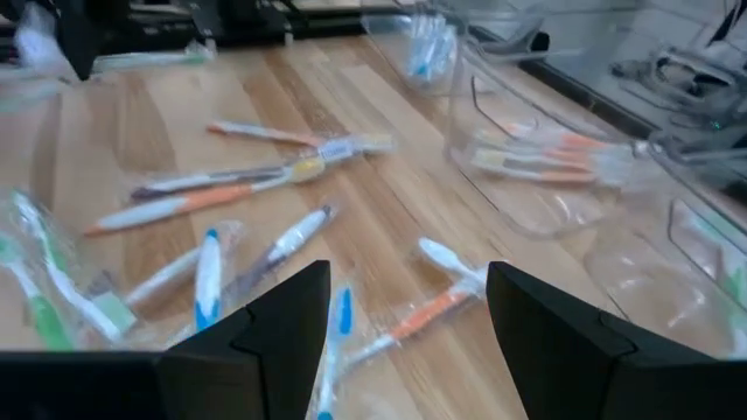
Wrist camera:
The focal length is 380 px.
Prompt: Is the blue-tipped toothbrush at (211, 263) right of the gripper or left of it?
[A] right
[B] left
Response: B

Prompt: Compute the left/right, up/down and forward/back components of the move to the green-accented toothbrush at (50, 328), in the hand frame.
[A] left by 7 in, down by 3 in, forward by 3 in
[B] left by 7 in, up by 3 in, forward by 3 in
[C] right by 7 in, up by 3 in, forward by 3 in
[D] right by 7 in, down by 3 in, forward by 3 in
Response: A

Prompt: Along the gripper's forward direction, how far do the fingertips have left to the blue-tipped toothbrush at (211, 263)?
[A] 5 in
[B] 3 in
Response: A

